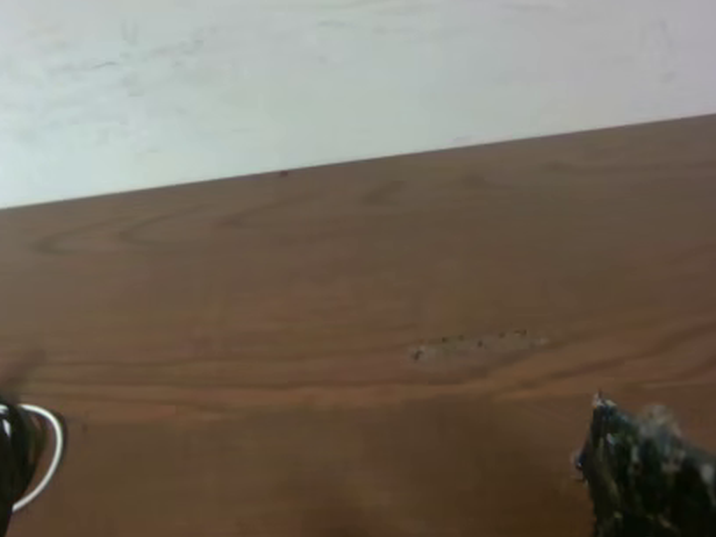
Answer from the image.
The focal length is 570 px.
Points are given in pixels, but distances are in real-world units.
**Question:** How distant is pixel column 490, row 237 from pixel column 673, row 274?
**Answer:** Approximately 12.0 centimeters.

**Question:** How distant is pixel column 116, row 293 from pixel column 211, row 195?
**Answer:** Approximately 17.1 centimeters.

**Question:** How distant is pixel column 587, row 148 from pixel column 623, row 188?
**Answer:** Approximately 8.4 centimeters.

**Question:** closest to cam between pixel column 490, row 237 and pixel column 483, row 143?
**Answer:** Pixel column 490, row 237.

**Question:** Give me the depth of pixel column 116, row 293.
**Answer:** Approximately 44.1 centimeters.

**Question:** What distance separates pixel column 211, row 195 from the camera?
**Answer:** Approximately 57.5 centimeters.

**Question:** depth of pixel column 587, row 148
**Answer:** Approximately 56.8 centimeters.

